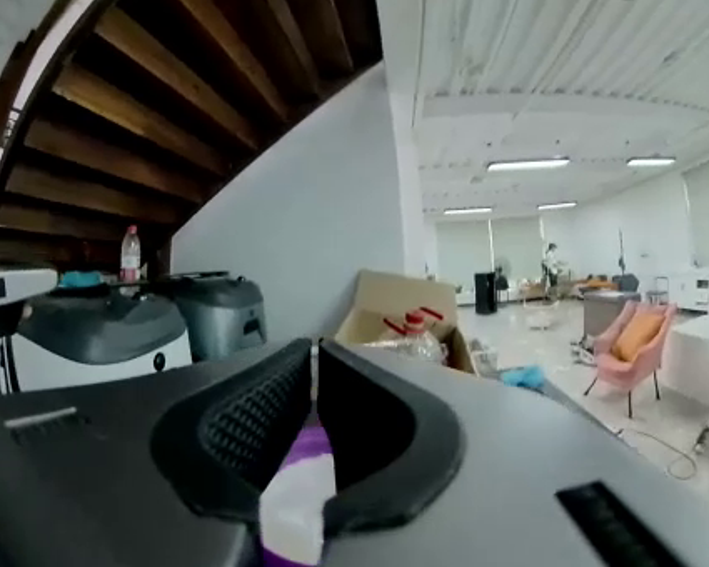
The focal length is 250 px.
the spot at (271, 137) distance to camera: 55.4 in
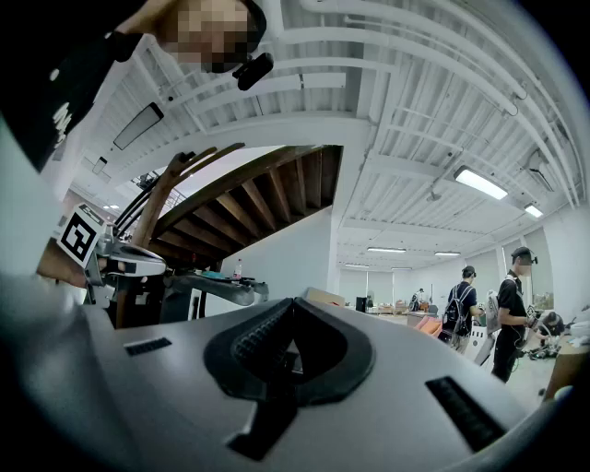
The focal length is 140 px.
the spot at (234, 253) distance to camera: 87.0 in
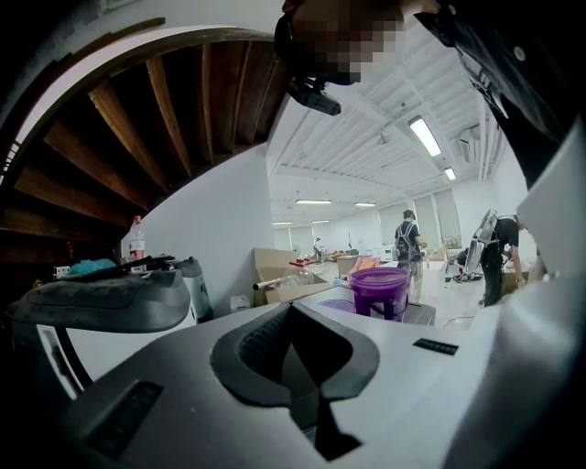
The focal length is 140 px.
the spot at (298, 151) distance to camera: 82.5 in
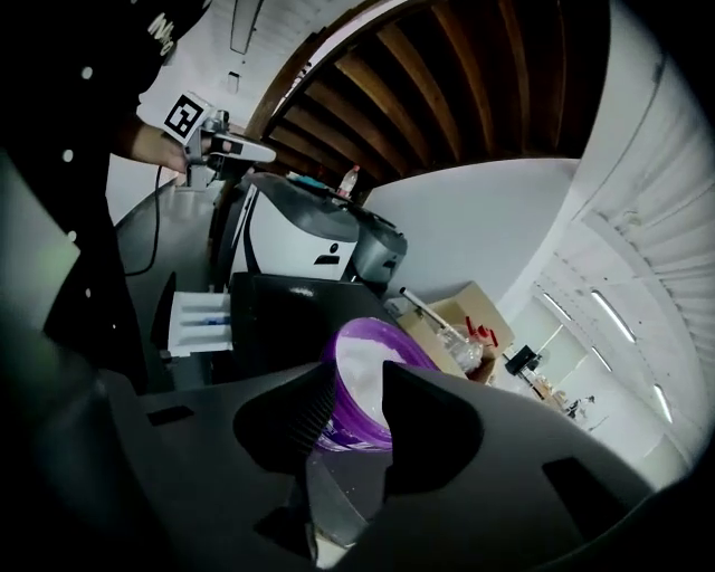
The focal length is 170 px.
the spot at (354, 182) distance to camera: 31.1 in
